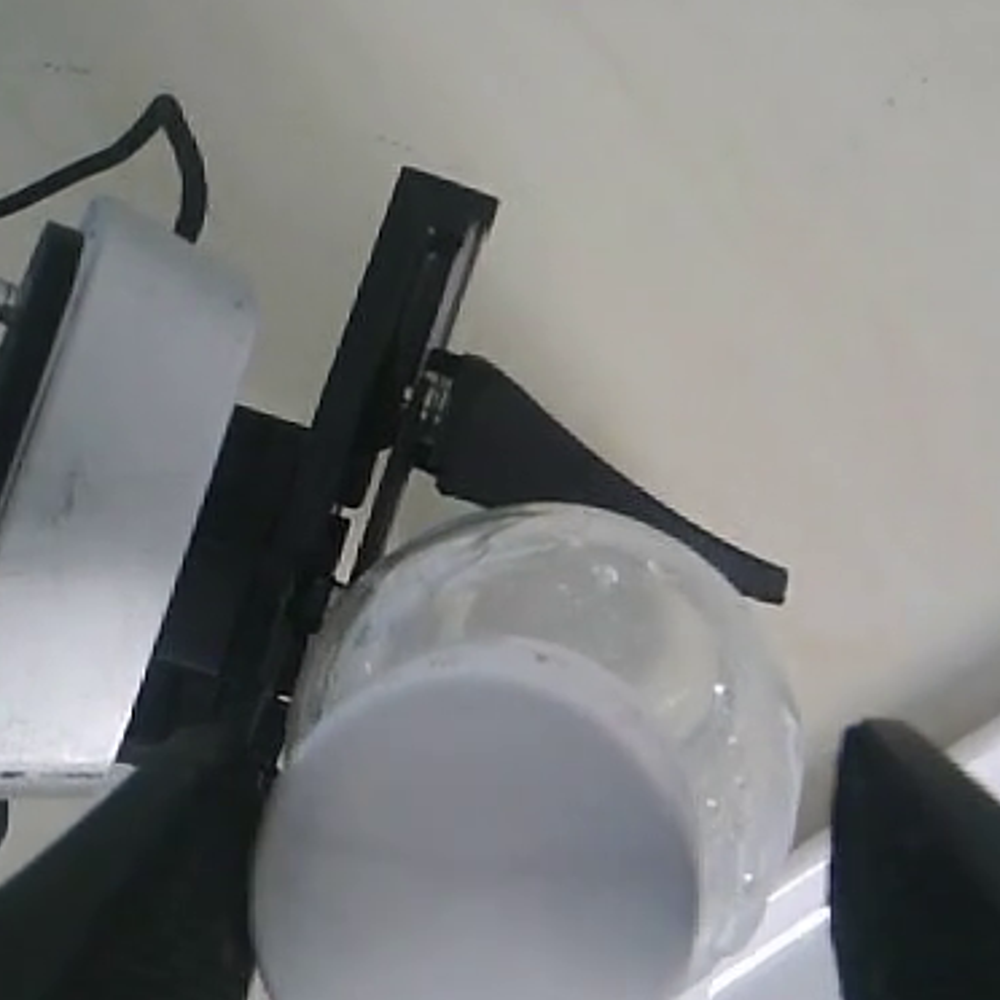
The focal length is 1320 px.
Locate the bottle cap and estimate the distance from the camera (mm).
<487, 896>, 98 mm
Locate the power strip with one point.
I can't find the power strip in this picture.
